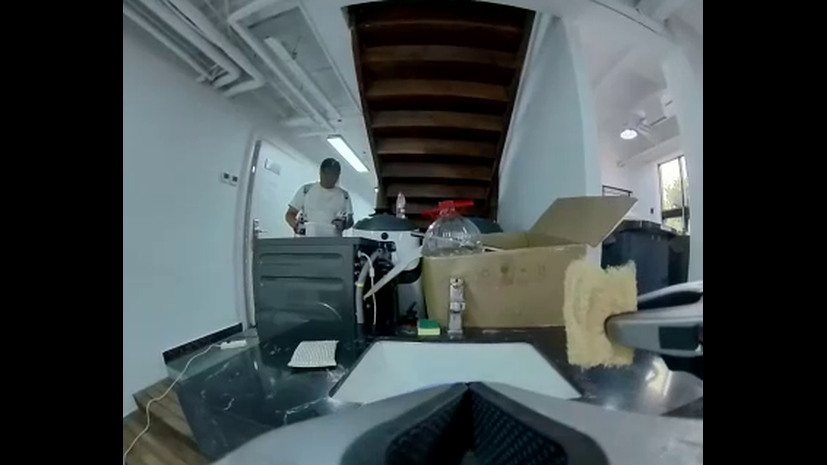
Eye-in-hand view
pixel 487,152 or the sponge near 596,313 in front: the sponge near 596,313
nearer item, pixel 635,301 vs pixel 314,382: pixel 635,301
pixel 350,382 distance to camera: 35.1 centimeters
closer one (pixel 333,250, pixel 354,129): pixel 333,250
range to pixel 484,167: 223.6 centimeters
